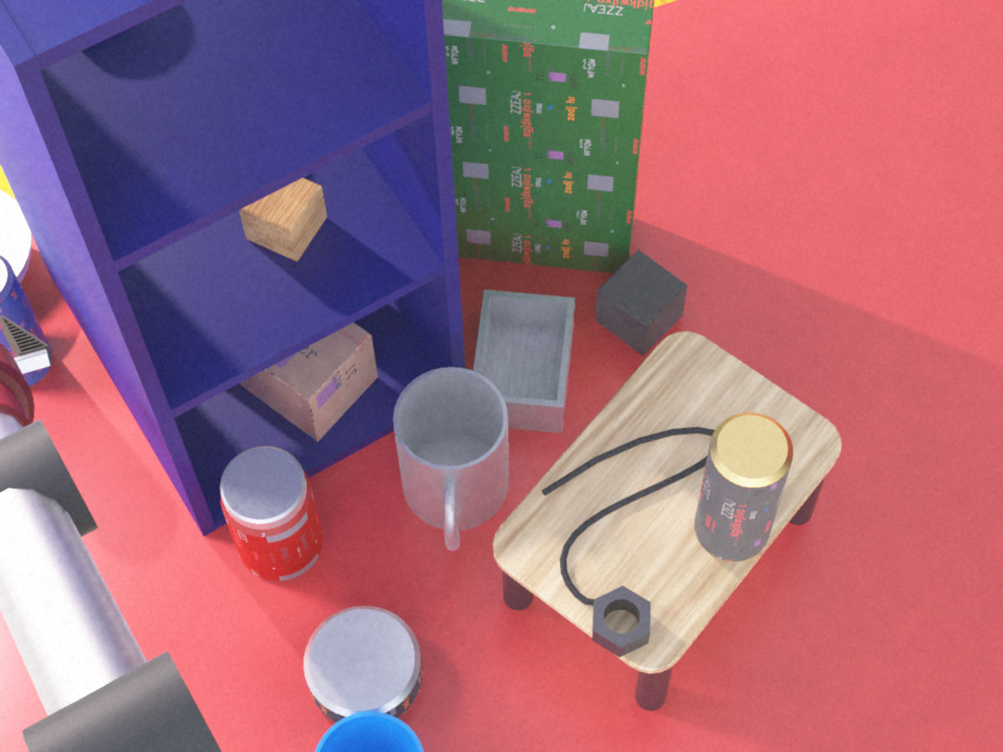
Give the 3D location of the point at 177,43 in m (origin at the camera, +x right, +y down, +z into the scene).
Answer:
(-0.200, -0.206, 1.137)

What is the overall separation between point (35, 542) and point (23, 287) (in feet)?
1.900

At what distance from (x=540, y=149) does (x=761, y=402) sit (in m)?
0.249

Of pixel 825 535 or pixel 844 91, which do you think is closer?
pixel 825 535

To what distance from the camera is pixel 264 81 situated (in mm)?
1123

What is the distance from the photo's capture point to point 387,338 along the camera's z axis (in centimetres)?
147.8

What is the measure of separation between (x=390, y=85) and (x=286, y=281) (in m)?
0.212

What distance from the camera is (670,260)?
4.995 ft

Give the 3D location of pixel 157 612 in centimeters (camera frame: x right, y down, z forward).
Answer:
(-25.9, 17.9, 138.4)

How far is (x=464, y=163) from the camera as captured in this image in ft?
4.597

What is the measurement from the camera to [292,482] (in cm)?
131.0

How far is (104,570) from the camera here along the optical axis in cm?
140.1

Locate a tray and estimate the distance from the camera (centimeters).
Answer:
(527, 355), 147.9 centimeters

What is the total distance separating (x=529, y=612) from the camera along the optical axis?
4.530 ft

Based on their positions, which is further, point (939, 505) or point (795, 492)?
point (939, 505)

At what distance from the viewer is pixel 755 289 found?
4.949ft

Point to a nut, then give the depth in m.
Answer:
(624, 603), 1.249 m

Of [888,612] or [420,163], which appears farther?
[888,612]

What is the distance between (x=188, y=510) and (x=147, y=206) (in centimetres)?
39.9
